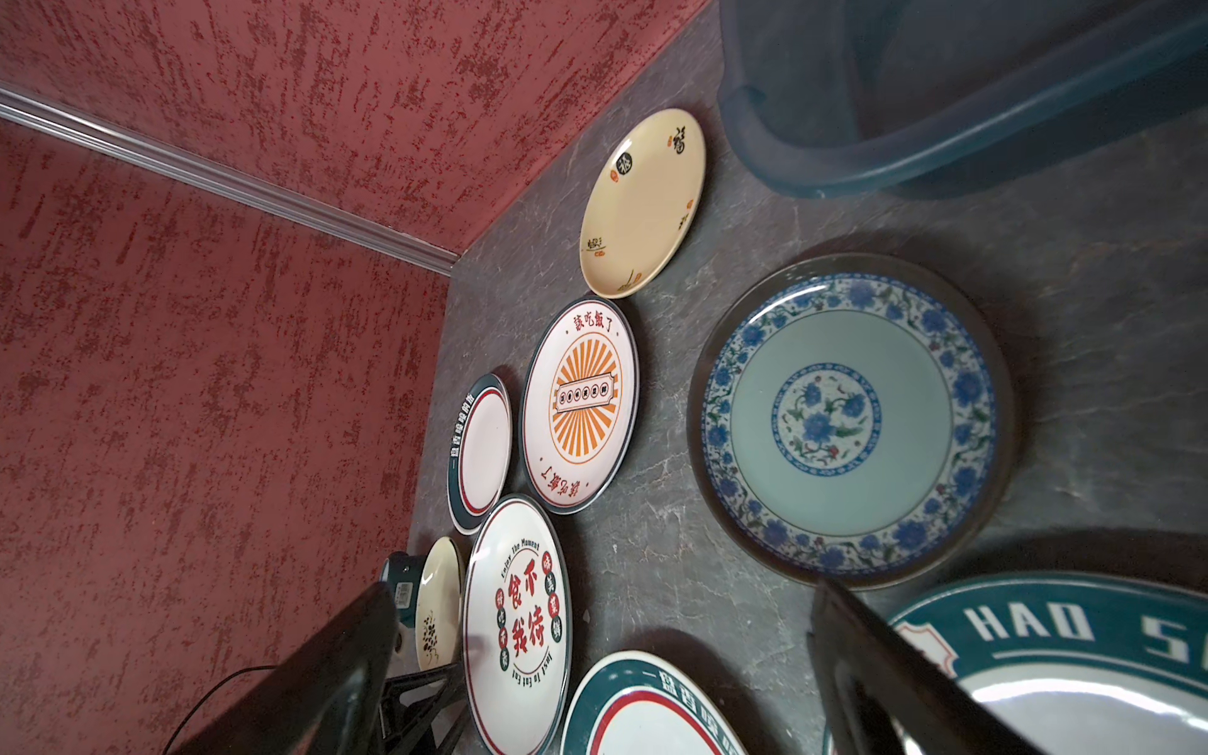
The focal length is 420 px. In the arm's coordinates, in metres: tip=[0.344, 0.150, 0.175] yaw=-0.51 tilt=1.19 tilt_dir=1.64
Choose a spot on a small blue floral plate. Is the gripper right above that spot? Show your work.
Small blue floral plate: pixel (853, 404)
Spot straight below the gripper: (873, 589)
Offset right in the image ≈ 0.006 m (measured parallel to the ground, though from here the point appears left of the landing spot)
Offset up in the image ≈ 0.075 m
Image right, in the arm's axes = (cos(yaw), sin(yaw)) = (cos(-0.51), sin(-0.51)) = (0.873, -0.488)
Image up, in the arm's axes = (-sin(yaw), cos(yaw)) = (0.488, 0.873)
Move = offset right · image right + offset up · image up = 0.006 · (0.873, -0.488) + 0.075 · (0.488, 0.873) = (0.042, 0.063) m
Target = tip + move = (0.344, 0.150) + (0.042, 0.063) = (0.386, 0.213) m
Length of the move = √(0.042² + 0.063²) = 0.076 m
Lined up (within 0.02 m)? 0.076 ≥ 0.02, so no
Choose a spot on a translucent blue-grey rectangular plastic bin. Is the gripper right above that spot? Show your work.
Translucent blue-grey rectangular plastic bin: pixel (866, 92)
Spot straight below the gripper: (873, 589)
Offset right in the image ≈ 0.054 m
Offset up in the image ≈ 0.229 m
Image right, in the arm's axes = (cos(yaw), sin(yaw)) = (cos(-0.51), sin(-0.51)) = (0.873, -0.488)
Image up, in the arm's axes = (-sin(yaw), cos(yaw)) = (0.488, 0.873)
Move = offset right · image right + offset up · image up = 0.054 · (0.873, -0.488) + 0.229 · (0.488, 0.873) = (0.159, 0.174) m
Target = tip + move = (0.344, 0.150) + (0.159, 0.174) = (0.503, 0.324) m
Length of the move = √(0.159² + 0.174²) = 0.236 m
Lined up (within 0.02 m)? 0.236 ≥ 0.02, so no
